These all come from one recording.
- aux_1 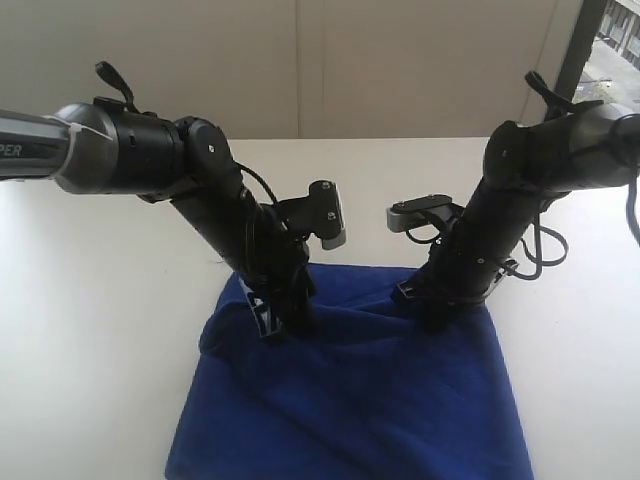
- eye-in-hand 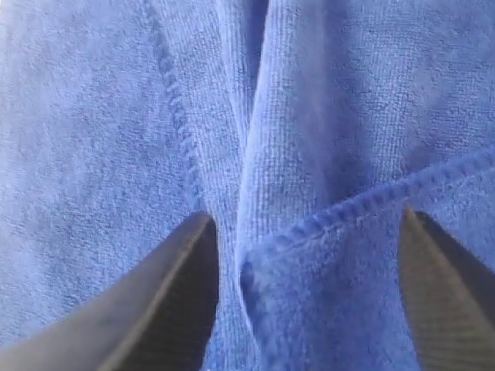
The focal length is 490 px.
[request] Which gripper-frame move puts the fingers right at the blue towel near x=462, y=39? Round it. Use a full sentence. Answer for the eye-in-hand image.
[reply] My fingers reach the blue towel near x=462, y=39 once I move 5 cm right, 4 cm up and 6 cm forward.
